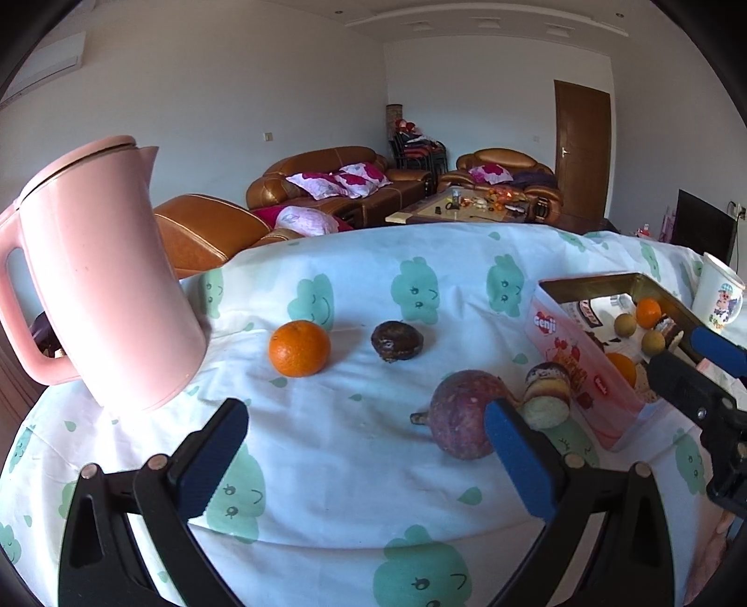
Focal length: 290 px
> With the photo rotated by one half turn, is the tall pink kettle at (120, 314) to the right or left of the orange at (299, 346)? Answer in JSON.
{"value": "right"}
> For a narrow frame that holds only half the photo, right or left, which half should go in so the tall pink kettle at (120, 314) is included? Answer in JSON.
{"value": "left"}
